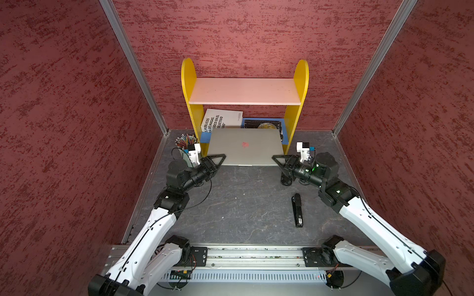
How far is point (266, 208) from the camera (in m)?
0.892
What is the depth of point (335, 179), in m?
0.555
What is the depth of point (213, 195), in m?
0.935
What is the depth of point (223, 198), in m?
0.926
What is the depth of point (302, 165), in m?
0.620
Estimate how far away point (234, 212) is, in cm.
87.9
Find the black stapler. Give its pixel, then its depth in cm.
(299, 221), 82.1 cm
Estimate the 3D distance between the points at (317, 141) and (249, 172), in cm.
51.5
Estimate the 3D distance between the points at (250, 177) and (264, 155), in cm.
34.0
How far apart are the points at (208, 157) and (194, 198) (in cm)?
38.2
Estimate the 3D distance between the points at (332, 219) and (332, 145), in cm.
50.0
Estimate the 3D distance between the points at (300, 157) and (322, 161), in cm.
11.3
